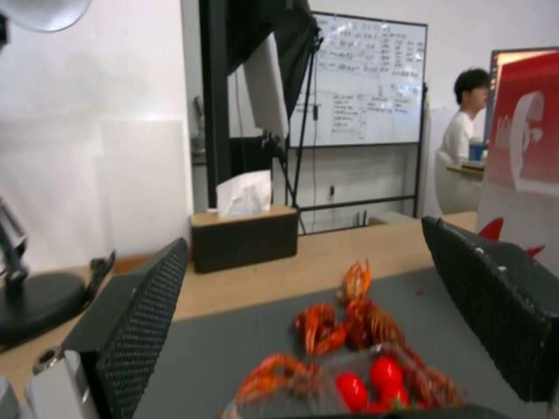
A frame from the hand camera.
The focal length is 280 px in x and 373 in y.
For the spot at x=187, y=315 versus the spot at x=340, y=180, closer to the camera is the spot at x=187, y=315.
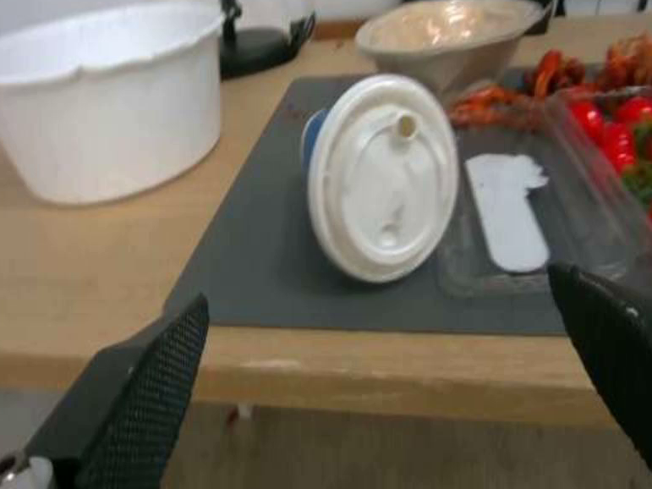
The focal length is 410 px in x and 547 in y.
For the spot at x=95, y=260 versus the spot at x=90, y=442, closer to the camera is the spot at x=90, y=442.
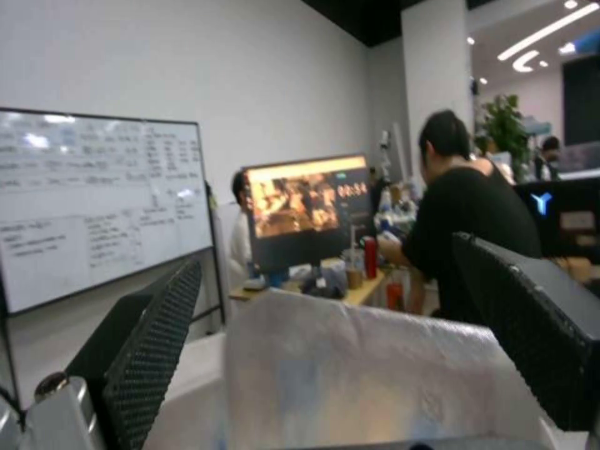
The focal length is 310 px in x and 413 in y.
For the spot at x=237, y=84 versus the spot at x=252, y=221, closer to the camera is the spot at x=252, y=221.
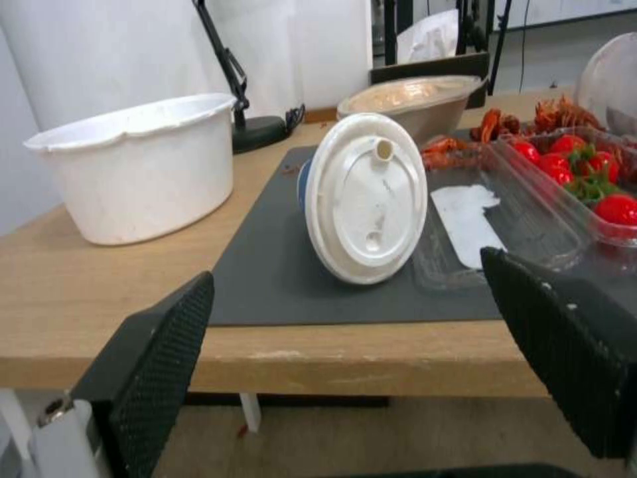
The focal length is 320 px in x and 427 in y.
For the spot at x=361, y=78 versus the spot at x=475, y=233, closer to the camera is the spot at x=475, y=233.
